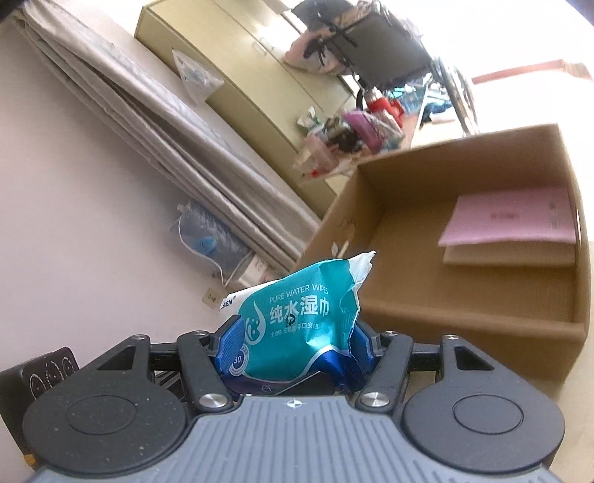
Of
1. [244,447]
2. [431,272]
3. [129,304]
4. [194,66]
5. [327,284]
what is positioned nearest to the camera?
[244,447]

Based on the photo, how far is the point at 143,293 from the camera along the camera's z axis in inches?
48.22

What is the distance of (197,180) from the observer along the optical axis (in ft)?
3.50

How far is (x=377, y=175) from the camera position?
18.74 inches

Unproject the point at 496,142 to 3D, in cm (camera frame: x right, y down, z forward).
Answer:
(27.1, -15.2, 28.3)

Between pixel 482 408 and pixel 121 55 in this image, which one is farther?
pixel 121 55

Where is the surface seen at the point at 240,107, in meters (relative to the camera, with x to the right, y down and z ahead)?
(-0.270, -0.704, 1.188)

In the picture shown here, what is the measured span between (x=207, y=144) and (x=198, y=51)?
1.624 ft

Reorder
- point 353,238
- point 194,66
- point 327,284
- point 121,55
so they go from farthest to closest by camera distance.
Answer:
point 194,66, point 121,55, point 353,238, point 327,284

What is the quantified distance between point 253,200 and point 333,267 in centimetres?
112.7

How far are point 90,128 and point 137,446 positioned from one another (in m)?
1.50

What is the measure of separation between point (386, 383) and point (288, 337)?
0.06 m

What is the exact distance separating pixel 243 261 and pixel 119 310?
26.85 inches

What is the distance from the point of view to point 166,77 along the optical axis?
1061 mm

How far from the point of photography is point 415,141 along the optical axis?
82.5 centimetres

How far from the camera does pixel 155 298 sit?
4.151 feet

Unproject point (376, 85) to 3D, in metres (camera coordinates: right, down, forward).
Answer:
(0.425, -0.898, 1.246)

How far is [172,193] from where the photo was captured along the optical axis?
127.4 centimetres

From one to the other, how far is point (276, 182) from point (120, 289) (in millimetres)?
978

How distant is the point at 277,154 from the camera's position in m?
1.38

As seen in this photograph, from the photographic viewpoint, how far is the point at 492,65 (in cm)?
125.4

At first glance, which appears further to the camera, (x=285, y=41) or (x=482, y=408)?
(x=285, y=41)

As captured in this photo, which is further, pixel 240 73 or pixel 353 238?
pixel 240 73
